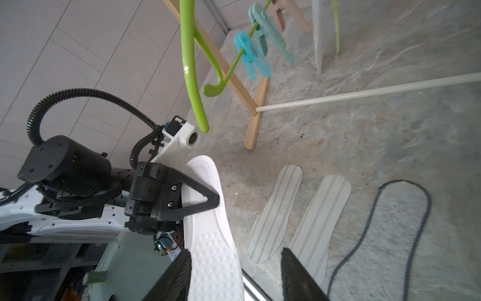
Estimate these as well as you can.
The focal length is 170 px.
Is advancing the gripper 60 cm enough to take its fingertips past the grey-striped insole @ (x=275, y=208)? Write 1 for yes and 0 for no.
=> 1
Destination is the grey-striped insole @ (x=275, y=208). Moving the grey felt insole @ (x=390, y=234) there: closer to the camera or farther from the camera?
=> farther
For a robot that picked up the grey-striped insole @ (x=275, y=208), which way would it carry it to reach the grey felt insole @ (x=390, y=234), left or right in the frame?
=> right
